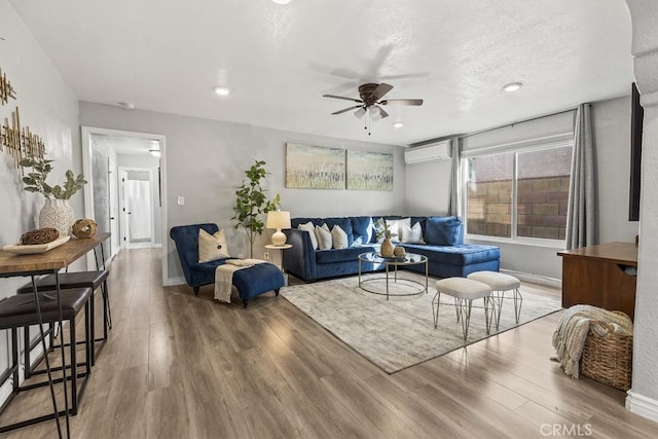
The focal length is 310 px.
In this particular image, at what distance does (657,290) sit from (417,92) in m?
2.71

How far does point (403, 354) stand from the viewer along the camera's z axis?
2344 mm

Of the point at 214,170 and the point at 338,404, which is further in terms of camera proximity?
the point at 214,170

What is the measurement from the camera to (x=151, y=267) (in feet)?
18.2

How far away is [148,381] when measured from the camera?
1.99 m

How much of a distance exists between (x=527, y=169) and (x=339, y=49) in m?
3.78

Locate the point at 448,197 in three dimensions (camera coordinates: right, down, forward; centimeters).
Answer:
(225, -40, 581)

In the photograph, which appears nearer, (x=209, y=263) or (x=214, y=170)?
(x=209, y=263)

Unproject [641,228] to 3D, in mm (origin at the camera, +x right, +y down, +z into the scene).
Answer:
(1705, 51, 1692)

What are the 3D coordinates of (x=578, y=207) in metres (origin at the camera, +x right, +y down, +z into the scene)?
(3.22, -0.16, 4.00)

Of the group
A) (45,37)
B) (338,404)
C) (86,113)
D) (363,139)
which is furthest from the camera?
(363,139)

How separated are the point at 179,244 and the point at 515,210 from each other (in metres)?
4.99

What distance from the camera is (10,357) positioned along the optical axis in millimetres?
1867

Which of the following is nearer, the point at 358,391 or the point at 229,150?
the point at 358,391

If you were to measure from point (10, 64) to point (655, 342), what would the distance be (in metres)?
4.09

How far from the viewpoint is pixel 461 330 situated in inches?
109

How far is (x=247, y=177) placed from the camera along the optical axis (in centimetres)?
484

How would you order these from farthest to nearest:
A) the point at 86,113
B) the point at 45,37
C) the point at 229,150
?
the point at 229,150, the point at 86,113, the point at 45,37

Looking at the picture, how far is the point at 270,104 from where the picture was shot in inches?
154

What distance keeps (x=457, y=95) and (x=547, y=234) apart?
258 centimetres

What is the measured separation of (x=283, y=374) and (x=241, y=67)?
2.62 metres

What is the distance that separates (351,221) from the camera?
5.45 m

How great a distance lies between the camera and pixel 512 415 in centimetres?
168
